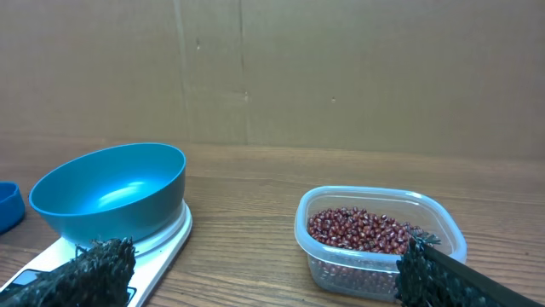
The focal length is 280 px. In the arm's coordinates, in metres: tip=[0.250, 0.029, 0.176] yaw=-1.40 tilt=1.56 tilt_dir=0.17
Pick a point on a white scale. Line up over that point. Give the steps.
White scale: pixel (157, 247)
Where the gripper would land: below the picture
Gap right in the picture ~ -0.135 m
Gap up in the picture ~ 0.172 m
Picture right, in the arm's axes = (cos(yaw), sin(yaw)) = (cos(-1.40), sin(-1.40)) = (0.170, -0.985)
Picture up, in the arm's axes = (-sin(yaw), cos(yaw)) = (0.985, 0.170)
Move = gap right * picture right + gap up * picture up = -0.135 * (0.170, -0.985) + 0.172 * (0.985, 0.170) = (0.146, 0.162) m
Goal = tip + move = (0.250, 0.029) + (0.146, 0.162) = (0.396, 0.191) m
Length of the move = sqrt(0.146**2 + 0.162**2) = 0.218 m
Lined up before moving (within 0.02 m)? 0.218 >= 0.02, so no
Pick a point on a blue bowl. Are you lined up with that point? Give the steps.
Blue bowl: pixel (108, 196)
Where the gripper would land: below the picture
Gap right in the picture ~ -0.231 m
Gap up in the picture ~ 0.250 m
Picture right, in the arm's axes = (cos(yaw), sin(yaw)) = (cos(-1.40), sin(-1.40)) = (0.170, -0.985)
Picture up, in the arm's axes = (-sin(yaw), cos(yaw)) = (0.985, 0.170)
Move = gap right * picture right + gap up * picture up = -0.231 * (0.170, -0.985) + 0.250 * (0.985, 0.170) = (0.207, 0.270) m
Goal = tip + move = (0.250, 0.029) + (0.207, 0.270) = (0.457, 0.299) m
Length of the move = sqrt(0.207**2 + 0.270**2) = 0.340 m
Lined up (within 0.02 m)? 0.340 >= 0.02, so no
